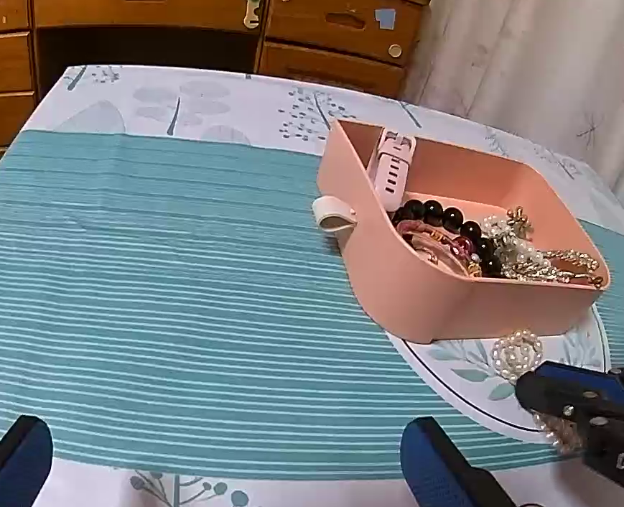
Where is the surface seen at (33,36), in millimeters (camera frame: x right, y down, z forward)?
(-568, -496, 737)

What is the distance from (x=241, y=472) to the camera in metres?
0.151

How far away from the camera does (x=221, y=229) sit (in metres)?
0.243

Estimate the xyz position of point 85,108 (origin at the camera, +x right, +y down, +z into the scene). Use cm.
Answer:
(-17.5, -12.2, 30.8)

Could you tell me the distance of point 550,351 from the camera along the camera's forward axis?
246 mm

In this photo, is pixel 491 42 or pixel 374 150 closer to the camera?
pixel 374 150

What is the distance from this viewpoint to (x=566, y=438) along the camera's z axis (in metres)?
0.202

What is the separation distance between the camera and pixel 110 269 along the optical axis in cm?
20.3

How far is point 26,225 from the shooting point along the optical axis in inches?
8.21

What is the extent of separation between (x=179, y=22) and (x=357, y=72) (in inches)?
15.87

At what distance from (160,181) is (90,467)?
0.589ft

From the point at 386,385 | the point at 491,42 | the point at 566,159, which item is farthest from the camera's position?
the point at 491,42

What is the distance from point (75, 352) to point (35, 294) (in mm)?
42

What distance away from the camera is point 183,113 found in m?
0.329

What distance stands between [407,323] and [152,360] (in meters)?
0.121

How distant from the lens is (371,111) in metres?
0.415

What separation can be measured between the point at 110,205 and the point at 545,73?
2.314ft

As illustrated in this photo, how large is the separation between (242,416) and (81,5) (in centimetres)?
91.6

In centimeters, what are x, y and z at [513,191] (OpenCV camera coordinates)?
(16.6, -5.3, 33.3)

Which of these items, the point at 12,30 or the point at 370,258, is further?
the point at 12,30

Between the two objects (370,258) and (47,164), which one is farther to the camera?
(47,164)

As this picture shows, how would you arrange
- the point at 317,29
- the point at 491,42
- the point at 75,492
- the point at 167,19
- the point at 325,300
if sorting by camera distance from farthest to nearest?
1. the point at 317,29
2. the point at 167,19
3. the point at 491,42
4. the point at 325,300
5. the point at 75,492

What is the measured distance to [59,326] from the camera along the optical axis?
17.3 cm
